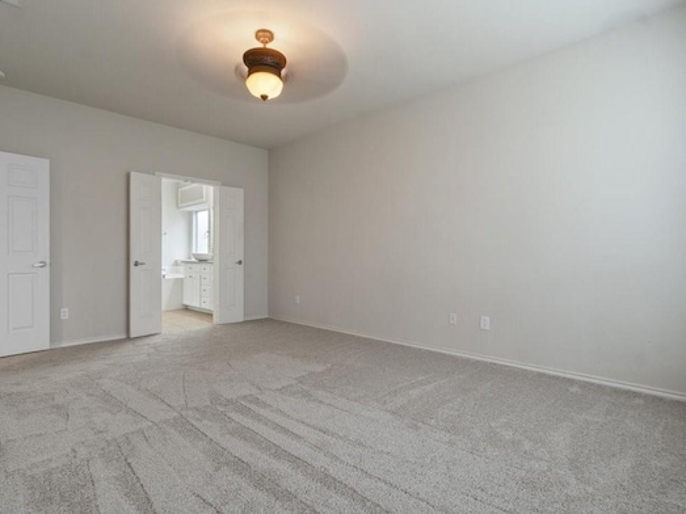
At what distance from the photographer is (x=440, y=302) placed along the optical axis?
419cm

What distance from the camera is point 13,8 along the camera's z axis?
273 cm

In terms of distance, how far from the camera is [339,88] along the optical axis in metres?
4.07

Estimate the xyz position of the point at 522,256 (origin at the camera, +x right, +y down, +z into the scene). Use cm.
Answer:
(161, 0, 361)

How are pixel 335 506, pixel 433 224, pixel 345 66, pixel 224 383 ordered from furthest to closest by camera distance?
pixel 433 224
pixel 345 66
pixel 224 383
pixel 335 506

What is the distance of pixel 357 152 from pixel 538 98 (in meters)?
2.13

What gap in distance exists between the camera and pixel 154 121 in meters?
4.97

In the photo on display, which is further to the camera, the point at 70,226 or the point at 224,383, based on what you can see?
the point at 70,226

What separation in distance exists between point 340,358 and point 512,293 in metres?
1.73

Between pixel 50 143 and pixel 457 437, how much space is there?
4862mm

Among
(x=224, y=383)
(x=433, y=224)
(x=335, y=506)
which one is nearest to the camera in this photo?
(x=335, y=506)

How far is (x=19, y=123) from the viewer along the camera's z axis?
3.99 meters

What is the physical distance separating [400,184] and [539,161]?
1.48 metres

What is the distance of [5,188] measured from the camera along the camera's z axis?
3786 millimetres

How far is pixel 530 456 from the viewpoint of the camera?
201 cm

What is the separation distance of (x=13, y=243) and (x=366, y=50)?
3.86 metres

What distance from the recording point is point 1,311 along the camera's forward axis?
3.75 metres

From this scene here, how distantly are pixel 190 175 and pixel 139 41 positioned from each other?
93.8 inches

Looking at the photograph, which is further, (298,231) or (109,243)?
(298,231)

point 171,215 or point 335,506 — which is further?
point 171,215

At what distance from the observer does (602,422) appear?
2445 millimetres

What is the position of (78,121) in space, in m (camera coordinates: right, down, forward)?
(-3.01, -1.54, 4.40)

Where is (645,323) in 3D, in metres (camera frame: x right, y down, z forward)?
(2.24, 0.49, 2.99)
